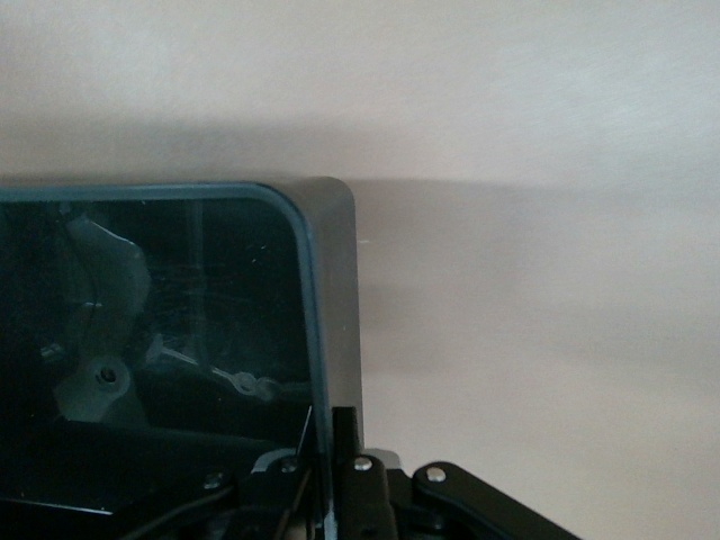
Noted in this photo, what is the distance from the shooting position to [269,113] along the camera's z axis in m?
0.24

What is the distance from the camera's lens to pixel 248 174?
253 mm

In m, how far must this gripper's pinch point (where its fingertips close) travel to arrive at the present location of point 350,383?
0.02

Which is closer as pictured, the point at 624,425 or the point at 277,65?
the point at 277,65

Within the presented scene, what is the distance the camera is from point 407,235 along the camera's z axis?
25.4 centimetres

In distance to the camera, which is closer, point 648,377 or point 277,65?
point 277,65

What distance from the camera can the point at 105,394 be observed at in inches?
9.45

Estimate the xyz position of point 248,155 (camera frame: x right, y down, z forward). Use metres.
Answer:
(-0.066, -0.067, 0.250)

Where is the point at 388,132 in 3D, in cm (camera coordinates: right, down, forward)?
(1.4, -7.6, 23.8)

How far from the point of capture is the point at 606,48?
8.36 inches

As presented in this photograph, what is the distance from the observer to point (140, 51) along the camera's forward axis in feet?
0.78

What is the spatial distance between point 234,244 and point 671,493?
317 mm

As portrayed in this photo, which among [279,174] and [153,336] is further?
[279,174]

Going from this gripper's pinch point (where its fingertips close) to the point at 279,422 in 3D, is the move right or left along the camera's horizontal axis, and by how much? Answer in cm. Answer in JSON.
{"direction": "left", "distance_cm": 3.3}

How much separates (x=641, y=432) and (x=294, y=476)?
0.26m

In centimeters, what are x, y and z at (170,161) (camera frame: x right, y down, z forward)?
(-11.4, -6.5, 25.6)

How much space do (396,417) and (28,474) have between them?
206 millimetres

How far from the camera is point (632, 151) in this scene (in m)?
0.23

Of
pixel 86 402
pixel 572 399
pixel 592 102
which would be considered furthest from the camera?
pixel 572 399

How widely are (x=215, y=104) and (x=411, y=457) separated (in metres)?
0.26

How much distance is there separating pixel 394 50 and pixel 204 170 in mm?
126

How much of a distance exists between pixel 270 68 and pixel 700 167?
0.760 feet

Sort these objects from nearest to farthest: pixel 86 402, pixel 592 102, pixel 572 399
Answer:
pixel 592 102
pixel 86 402
pixel 572 399

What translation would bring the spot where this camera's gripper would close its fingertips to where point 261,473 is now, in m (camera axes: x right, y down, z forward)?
(-0.016, -0.006, -0.048)

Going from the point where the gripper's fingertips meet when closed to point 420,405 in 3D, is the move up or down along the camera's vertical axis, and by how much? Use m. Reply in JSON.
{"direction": "down", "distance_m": 0.029}

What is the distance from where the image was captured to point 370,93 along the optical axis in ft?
0.76

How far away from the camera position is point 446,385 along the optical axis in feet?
0.92
